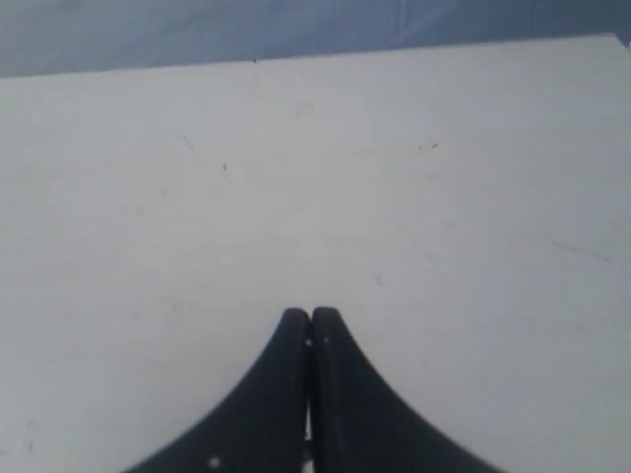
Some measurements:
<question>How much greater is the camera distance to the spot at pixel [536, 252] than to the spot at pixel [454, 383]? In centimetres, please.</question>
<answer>Depth difference is 7.0 centimeters.</answer>
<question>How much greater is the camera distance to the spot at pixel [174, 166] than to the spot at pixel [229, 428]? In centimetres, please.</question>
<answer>Depth difference is 41.1 centimeters.</answer>
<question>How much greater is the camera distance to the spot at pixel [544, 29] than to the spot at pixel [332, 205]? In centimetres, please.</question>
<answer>Depth difference is 32.9 centimeters.</answer>
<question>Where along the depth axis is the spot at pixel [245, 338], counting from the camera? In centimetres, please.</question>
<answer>Maybe 34.4 centimeters.</answer>
